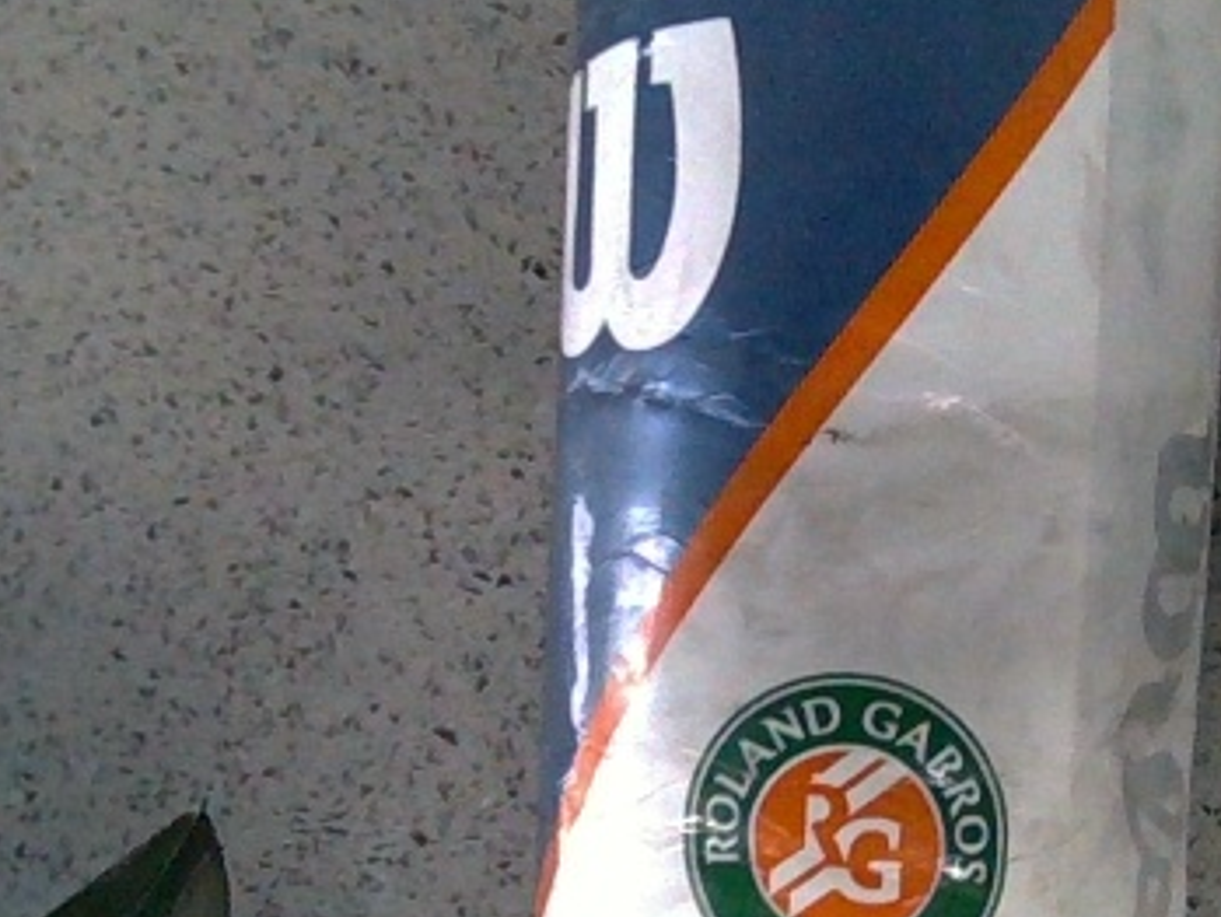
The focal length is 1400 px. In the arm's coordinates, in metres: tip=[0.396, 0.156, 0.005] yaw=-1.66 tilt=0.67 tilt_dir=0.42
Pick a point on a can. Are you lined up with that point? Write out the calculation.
Can: pixel (900, 124)
Where the gripper would land, going straight down: (854, 819)
Gap right in the picture: about 0.004 m
Gap up in the picture: about 0.061 m
Picture right, in the arm's axes = (cos(yaw), sin(yaw)) = (cos(-1.66), sin(-1.66)) = (-0.089, -0.996)
Picture up, in the arm's axes = (-sin(yaw), cos(yaw)) = (0.996, -0.089)
Move = gap right * picture right + gap up * picture up = 0.004 * (-0.089, -0.996) + 0.061 * (0.996, -0.089) = (0.060, -0.009) m
Goal = tip + move = (0.396, 0.156) + (0.060, -0.009) = (0.456, 0.147) m
Length of the move = sqrt(0.060^2 + (-0.009)^2) = 0.061 m
Lined up (within 0.02 m)? 0.061 >= 0.02, so no
